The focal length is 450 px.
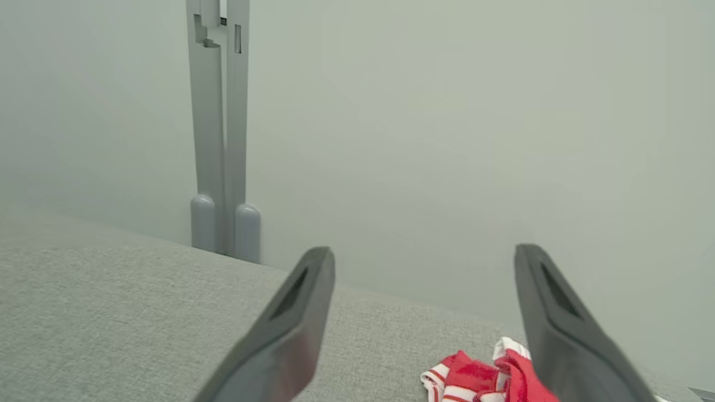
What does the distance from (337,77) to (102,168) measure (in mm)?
416

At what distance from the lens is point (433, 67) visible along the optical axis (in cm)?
56.5

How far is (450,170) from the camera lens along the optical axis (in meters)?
0.622

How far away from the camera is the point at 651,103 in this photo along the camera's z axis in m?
0.523

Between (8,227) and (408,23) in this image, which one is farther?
(408,23)

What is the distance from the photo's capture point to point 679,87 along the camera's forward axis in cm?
50.7

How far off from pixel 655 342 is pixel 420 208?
447 mm

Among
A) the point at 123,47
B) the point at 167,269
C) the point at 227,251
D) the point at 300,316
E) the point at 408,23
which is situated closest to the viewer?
the point at 300,316

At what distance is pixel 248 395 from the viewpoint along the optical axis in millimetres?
73

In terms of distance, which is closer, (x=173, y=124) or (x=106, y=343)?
(x=106, y=343)

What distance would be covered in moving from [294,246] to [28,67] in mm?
456

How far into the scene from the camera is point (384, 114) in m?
0.608

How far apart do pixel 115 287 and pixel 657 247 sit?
0.659 metres

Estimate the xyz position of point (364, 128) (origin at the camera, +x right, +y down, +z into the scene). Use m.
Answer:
(0.011, -0.098, 0.623)

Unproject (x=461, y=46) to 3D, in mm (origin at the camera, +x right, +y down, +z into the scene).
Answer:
(127, -186, 547)

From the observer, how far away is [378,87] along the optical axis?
0.594 meters

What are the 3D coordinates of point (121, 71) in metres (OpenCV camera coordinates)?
(-0.323, -0.178, 0.666)

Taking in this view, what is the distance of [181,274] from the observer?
0.386 metres

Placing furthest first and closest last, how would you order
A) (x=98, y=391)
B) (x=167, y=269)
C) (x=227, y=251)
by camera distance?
1. (x=227, y=251)
2. (x=167, y=269)
3. (x=98, y=391)

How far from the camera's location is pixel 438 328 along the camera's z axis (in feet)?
1.223

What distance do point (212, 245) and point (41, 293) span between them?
0.433 m

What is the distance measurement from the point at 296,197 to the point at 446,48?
0.306 m

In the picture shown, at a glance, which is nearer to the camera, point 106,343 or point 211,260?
point 106,343
